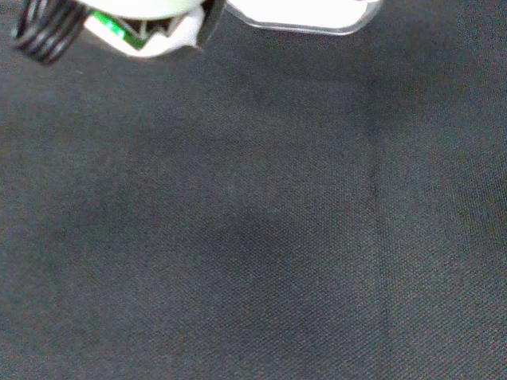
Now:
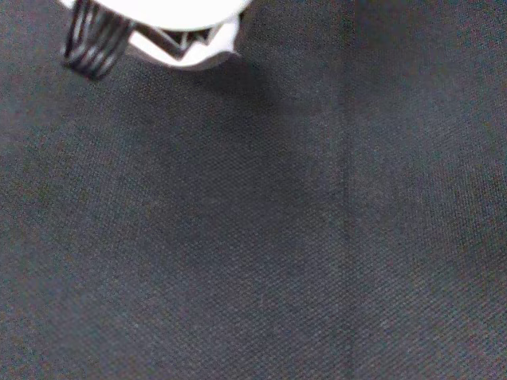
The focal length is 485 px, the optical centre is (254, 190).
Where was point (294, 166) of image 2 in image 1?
[336, 180]
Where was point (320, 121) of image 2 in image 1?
[355, 144]
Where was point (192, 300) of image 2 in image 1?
[267, 283]
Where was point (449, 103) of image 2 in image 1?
[459, 122]
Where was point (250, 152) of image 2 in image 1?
[302, 171]
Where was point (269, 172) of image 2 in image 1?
[317, 186]
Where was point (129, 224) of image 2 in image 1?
[217, 230]
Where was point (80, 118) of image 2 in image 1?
[174, 154]
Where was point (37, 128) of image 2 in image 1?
[144, 163]
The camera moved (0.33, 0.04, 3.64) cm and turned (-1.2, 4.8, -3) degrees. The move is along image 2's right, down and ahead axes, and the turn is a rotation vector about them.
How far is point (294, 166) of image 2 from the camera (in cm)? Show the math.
Same point in image 1: (336, 180)
Lens distortion: small
With the camera's turn undone = (336, 180) rotated by (1.2, -4.8, 3) degrees = (295, 173)
Disparity in y = 173 − 166 = 7 px, too small to triangulate
Depth by eye ≈ 11.5 cm
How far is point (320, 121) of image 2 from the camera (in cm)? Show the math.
Same point in image 1: (355, 144)
Lens distortion: small
With the camera's turn undone = (355, 144) rotated by (1.2, -4.8, 3) degrees = (316, 139)
Disparity in y = 139 − 121 = 18 px
Pixels from centre = 139 − 190 = -51 px
Depth = (focal length × move down − pixels from centre × move ahead) / disparity = (485 × 0.04 − (-51) × 3.64) / 18 = (19.4 − (-185.64)) / 18 = 205.04 / 18 = 11.4 cm
